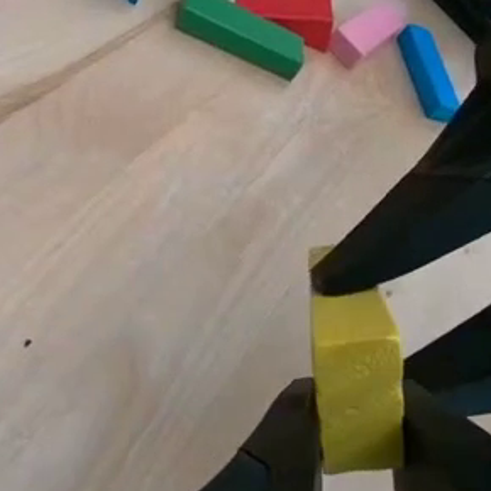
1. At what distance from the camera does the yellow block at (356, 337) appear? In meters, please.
0.087 m.
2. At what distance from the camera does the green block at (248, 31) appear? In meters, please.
0.304 m.
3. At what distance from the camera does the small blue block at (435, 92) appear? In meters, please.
0.388 m.
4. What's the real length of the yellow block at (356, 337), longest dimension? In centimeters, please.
3.2 cm.
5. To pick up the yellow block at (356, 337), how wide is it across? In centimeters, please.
1.4 cm.
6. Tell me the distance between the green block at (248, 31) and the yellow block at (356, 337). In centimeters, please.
27.1 cm.
